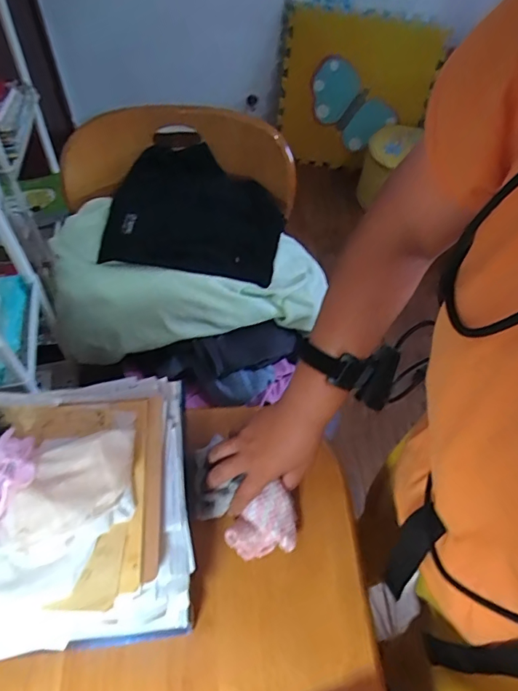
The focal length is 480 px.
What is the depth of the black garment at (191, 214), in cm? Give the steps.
Opposite edges: (112, 198), (284, 223)
Real size ~ 28.5 cm
Size in the image = sqrt((284 - 112)**2 + (223 - 198)**2) = 174 px
Depth = focal length * real size / size in the image = 480 * 28.5 / 174 = 78.6 cm
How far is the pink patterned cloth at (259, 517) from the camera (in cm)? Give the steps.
Opposite edges: (235, 552), (291, 495)
Real size ~ 9.0 cm
Size in the image = sqrt((291 - 235)**2 + (552 - 495)**2) = 80 px
Depth = focal length * real size / size in the image = 480 * 9.0 / 80 = 54.0 cm
